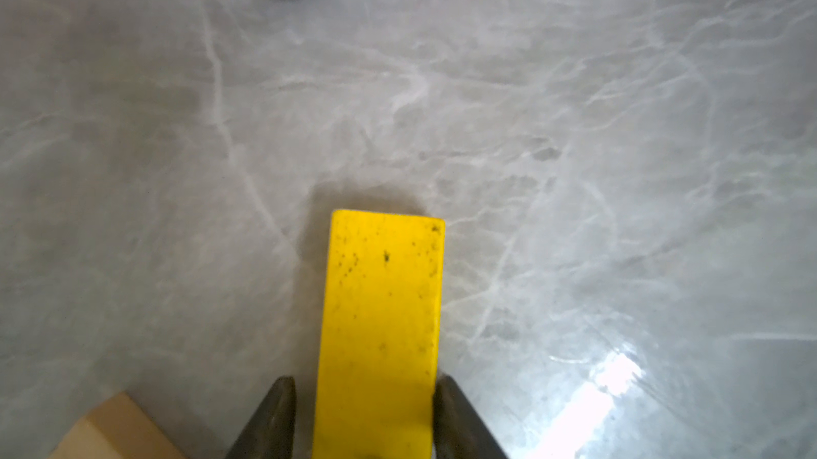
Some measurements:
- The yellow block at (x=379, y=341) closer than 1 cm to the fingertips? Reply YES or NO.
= NO.
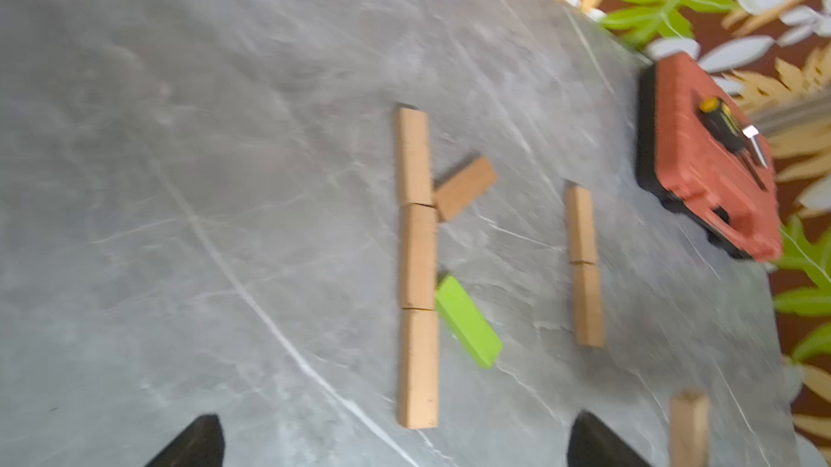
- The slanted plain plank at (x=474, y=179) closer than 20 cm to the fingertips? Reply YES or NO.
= NO.
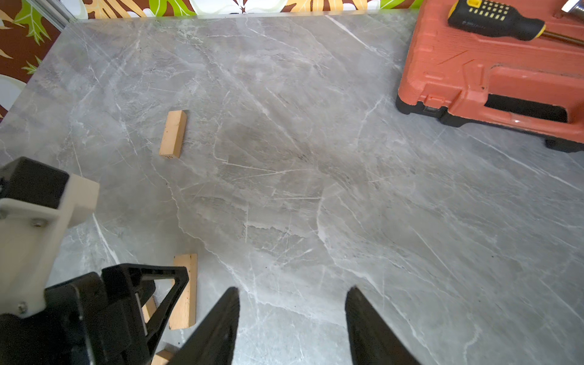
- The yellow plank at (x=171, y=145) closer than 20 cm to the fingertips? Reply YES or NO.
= NO.
